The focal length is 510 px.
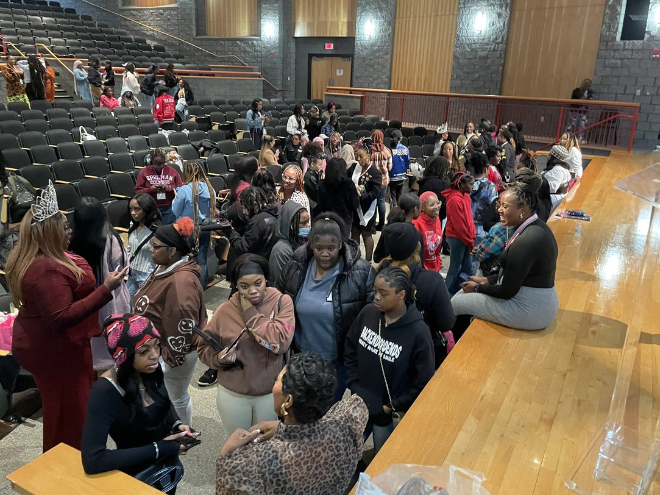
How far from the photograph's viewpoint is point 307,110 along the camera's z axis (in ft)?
44.1

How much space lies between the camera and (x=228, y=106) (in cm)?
1266

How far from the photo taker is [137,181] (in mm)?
5076

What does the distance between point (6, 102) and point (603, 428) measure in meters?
11.0

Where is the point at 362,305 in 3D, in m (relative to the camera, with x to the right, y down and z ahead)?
(0.17, 0.30, 2.70)

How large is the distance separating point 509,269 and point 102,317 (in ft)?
8.16

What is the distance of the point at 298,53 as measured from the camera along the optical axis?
18024 mm

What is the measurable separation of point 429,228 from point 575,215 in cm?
334

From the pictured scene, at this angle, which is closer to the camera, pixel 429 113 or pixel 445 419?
pixel 445 419

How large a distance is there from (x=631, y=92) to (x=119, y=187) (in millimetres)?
11950

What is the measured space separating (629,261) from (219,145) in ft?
20.6

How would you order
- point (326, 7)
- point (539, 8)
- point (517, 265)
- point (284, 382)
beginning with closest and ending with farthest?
point (284, 382)
point (517, 265)
point (539, 8)
point (326, 7)

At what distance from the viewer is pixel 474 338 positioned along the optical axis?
11.0ft

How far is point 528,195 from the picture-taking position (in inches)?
123

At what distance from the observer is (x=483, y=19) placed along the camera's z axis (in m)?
14.3

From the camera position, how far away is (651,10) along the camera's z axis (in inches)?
467

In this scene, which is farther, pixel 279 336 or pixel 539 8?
pixel 539 8

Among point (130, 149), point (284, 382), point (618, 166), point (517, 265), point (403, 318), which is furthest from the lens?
point (618, 166)

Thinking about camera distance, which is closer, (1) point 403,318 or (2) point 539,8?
(1) point 403,318

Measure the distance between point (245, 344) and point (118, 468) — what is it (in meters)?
0.73

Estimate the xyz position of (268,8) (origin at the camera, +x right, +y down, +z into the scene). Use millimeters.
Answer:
(-2128, -8265, 17774)

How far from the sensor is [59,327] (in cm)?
245

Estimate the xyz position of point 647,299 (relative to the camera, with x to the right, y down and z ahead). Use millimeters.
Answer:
(2593, 421, 4215)
